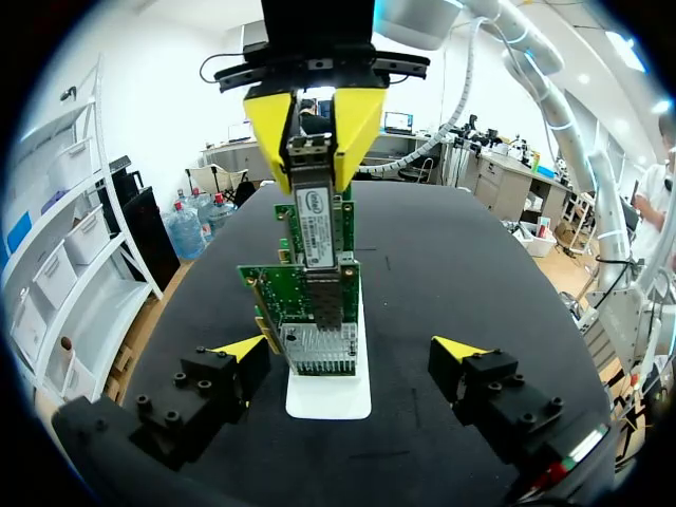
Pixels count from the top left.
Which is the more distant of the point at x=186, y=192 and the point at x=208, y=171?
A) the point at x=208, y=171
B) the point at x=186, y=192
B
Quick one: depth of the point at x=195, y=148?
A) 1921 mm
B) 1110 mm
A
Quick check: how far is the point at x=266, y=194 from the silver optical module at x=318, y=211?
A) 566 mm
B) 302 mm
A
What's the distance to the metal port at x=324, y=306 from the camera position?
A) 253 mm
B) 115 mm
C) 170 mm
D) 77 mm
B
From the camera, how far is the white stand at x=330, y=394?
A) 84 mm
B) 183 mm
B
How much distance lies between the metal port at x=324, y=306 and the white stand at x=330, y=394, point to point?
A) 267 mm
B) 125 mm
B
